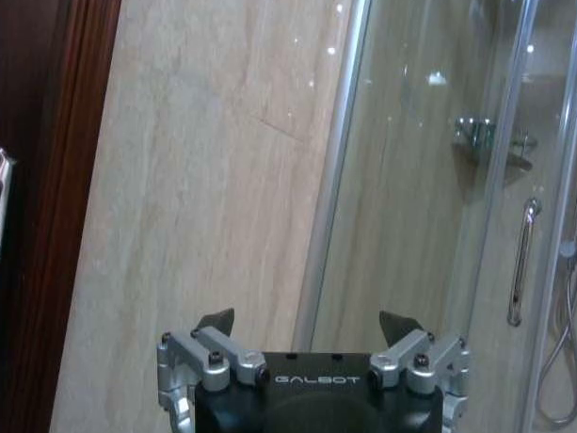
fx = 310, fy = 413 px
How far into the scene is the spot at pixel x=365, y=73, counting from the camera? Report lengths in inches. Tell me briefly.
29.0 inches, roughly.
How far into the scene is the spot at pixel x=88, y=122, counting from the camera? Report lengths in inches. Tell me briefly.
18.3 inches, roughly.
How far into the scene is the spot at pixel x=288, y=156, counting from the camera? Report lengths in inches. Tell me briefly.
26.5 inches, roughly.
